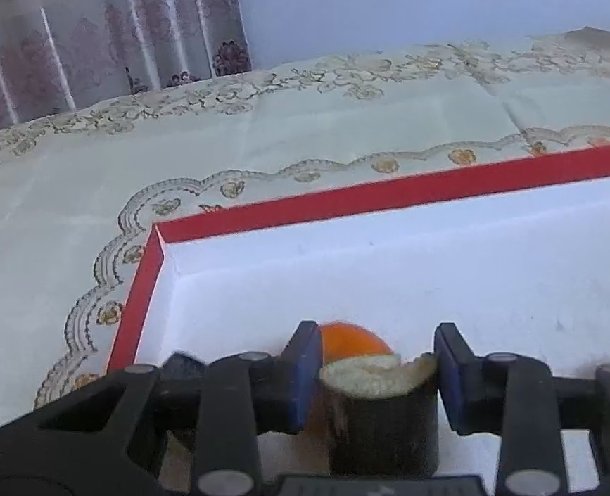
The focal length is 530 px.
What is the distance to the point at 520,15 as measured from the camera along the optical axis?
93.1 centimetres

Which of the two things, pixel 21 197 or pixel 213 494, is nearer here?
pixel 213 494

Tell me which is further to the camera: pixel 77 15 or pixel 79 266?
pixel 77 15

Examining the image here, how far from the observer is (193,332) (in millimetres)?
245

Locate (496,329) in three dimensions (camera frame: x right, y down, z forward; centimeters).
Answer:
(8.1, 3.6, 21.2)

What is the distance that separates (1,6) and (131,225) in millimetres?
680

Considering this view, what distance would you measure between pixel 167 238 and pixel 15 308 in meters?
0.117

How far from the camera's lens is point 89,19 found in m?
0.836

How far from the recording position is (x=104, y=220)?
348mm

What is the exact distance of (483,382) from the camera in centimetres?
9.9

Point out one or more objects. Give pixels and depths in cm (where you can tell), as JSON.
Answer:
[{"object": "red box", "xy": [395, 190], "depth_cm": 26.0}, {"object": "small orange", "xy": [357, 341]}]

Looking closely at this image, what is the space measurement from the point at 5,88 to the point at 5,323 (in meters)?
0.703

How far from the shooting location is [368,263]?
0.261 m

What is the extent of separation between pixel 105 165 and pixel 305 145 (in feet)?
0.573

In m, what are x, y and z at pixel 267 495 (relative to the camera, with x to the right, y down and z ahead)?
(-0.006, 0.033, 0.064)

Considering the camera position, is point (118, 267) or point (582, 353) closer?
point (582, 353)

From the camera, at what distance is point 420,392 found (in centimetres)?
12.6

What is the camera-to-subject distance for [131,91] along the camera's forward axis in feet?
3.313
